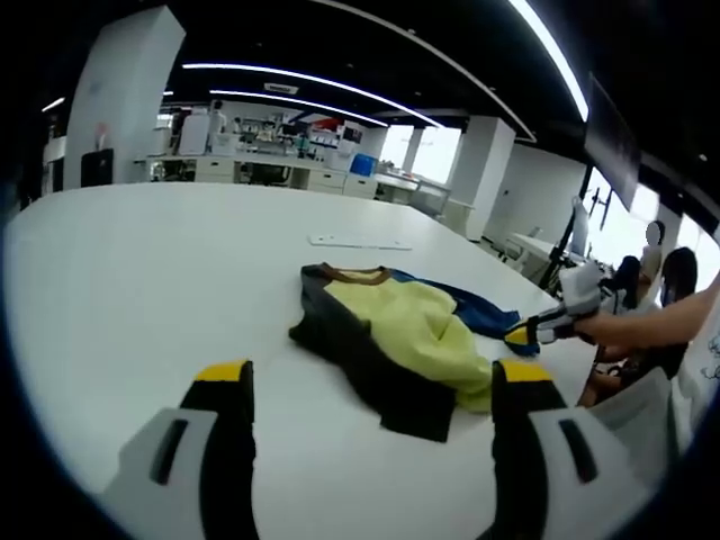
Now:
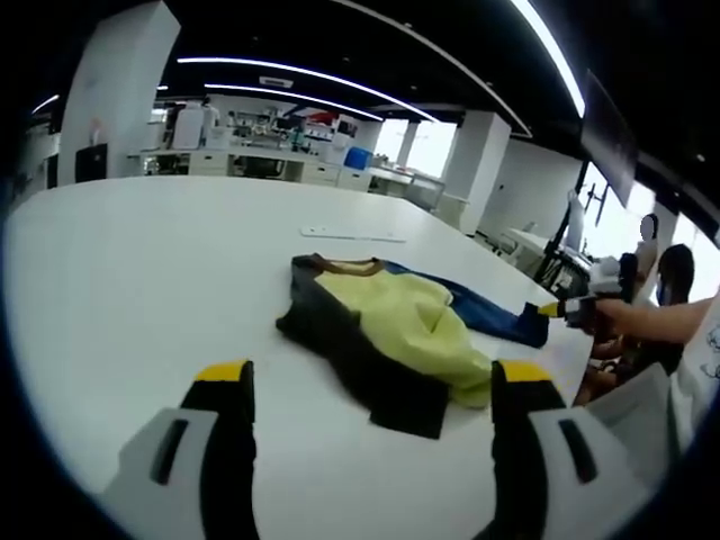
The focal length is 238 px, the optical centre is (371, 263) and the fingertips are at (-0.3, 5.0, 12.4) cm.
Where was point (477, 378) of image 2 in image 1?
[483, 384]
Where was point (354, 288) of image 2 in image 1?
[363, 297]
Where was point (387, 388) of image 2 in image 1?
[396, 394]
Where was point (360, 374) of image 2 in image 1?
[370, 380]
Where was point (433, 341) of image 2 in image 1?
[441, 348]
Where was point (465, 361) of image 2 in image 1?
[471, 368]
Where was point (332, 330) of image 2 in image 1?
[343, 338]
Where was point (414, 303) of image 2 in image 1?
[422, 311]
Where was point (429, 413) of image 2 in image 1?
[436, 418]
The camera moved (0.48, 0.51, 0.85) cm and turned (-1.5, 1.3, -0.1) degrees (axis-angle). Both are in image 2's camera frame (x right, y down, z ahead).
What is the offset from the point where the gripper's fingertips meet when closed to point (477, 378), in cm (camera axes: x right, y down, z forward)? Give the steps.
Match in image 1: (483, 384)
Lens distortion: too large to triangulate
Depth by eye ≈ 21.2 cm
Right of the camera ≈ 11.3 cm
Down from the camera ≈ 12.2 cm
Offset = (right, down, depth) - fingertips = (11.3, 12.2, 21.2) - (-0.3, 5.0, 12.4) = (11.6, 7.2, 8.8) cm
Would the fingertips close on that exact spot? no
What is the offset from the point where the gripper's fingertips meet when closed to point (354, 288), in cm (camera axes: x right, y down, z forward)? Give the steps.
Match in image 1: (363, 297)
Lens distortion: small
Corrected for the turn = (363, 297) rotated by (1.5, -1.3, 0.1) degrees = (358, 291)
Disparity in x = 358 - 354 = 4 px, too small to triangulate
Depth by eye ≈ 37.2 cm
Right of the camera ≈ -2.5 cm
Down from the camera ≈ 4.0 cm
Offset = (right, down, depth) - fingertips = (-2.5, 4.0, 37.2) - (-0.3, 5.0, 12.4) = (-2.2, -1.0, 24.8) cm
Would the fingertips close on that exact spot? no
